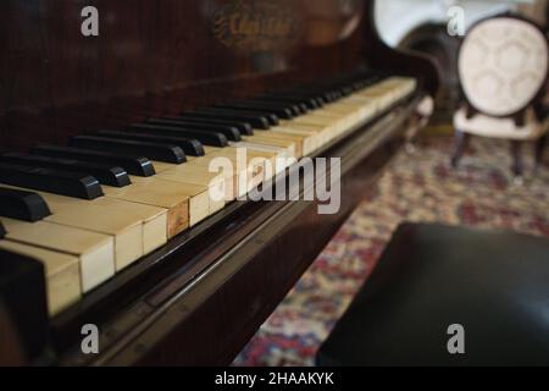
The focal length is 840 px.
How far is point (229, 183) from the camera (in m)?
0.552
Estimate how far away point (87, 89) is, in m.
0.580
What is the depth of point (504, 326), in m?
0.651
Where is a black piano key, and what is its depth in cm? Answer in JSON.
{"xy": [100, 158], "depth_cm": 55.1}
